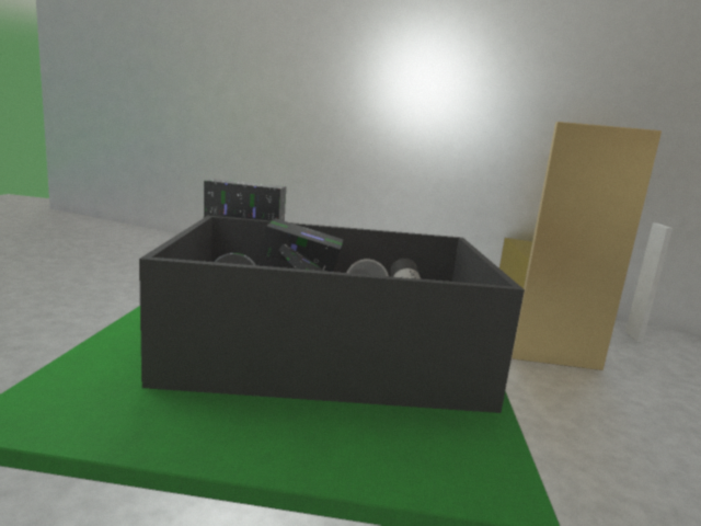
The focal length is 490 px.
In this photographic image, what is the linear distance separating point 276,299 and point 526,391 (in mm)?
1866

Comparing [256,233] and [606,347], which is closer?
[256,233]

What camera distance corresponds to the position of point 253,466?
2.109 ft

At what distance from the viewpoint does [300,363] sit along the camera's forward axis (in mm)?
796

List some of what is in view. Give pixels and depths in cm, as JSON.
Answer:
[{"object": "box", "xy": [301, 243], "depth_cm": 100.3}]

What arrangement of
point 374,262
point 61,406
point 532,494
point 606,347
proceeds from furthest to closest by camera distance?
point 606,347 > point 374,262 > point 61,406 > point 532,494

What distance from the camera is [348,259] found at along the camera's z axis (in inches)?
45.32

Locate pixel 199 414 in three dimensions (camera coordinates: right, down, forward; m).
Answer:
(-0.229, 0.231, 0.744)

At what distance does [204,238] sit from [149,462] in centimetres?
53.8

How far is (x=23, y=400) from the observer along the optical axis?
2.423ft

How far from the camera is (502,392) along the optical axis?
2.681 ft

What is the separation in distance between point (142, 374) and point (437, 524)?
506 mm

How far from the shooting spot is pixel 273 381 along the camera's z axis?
0.803 m

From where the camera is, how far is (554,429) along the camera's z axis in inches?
78.70

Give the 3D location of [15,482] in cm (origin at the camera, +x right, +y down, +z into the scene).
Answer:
(-99.5, 65.3, 145.3)

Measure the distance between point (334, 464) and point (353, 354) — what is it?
0.599 ft

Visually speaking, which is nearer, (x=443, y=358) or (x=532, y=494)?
(x=532, y=494)

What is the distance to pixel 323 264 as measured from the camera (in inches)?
39.86
